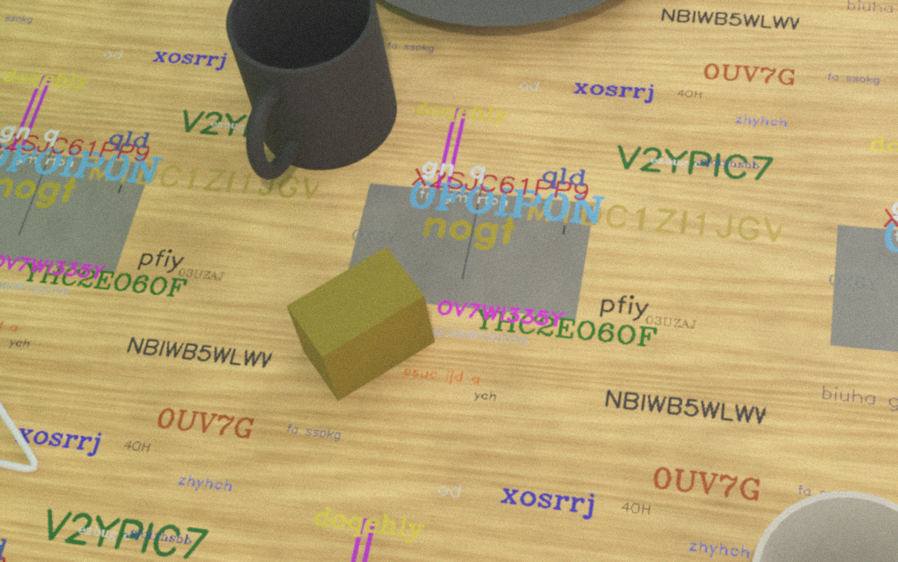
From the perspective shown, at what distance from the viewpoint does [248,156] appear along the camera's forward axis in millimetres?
856

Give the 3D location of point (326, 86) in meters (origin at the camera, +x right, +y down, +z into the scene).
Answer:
(-0.068, -0.107, 0.854)

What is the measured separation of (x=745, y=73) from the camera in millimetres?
921

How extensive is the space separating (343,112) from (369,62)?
0.108 feet

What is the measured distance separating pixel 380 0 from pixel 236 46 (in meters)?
0.156

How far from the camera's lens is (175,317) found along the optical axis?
871 mm

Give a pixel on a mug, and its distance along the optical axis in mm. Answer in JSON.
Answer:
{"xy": [315, 99], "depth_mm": 860}

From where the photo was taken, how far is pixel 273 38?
92.2 centimetres

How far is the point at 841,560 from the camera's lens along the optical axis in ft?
2.367

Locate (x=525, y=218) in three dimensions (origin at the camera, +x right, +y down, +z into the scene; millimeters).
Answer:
(44, -35, 882)

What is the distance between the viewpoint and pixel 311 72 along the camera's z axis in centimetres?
84.1

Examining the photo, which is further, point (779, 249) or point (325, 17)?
point (325, 17)

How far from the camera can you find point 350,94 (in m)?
0.868

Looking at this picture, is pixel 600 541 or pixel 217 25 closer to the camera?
pixel 600 541

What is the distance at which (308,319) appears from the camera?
0.804 meters

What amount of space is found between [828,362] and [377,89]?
295 mm

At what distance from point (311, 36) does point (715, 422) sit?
0.342 m

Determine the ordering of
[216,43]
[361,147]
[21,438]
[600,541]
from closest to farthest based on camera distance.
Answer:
[600,541] → [21,438] → [361,147] → [216,43]
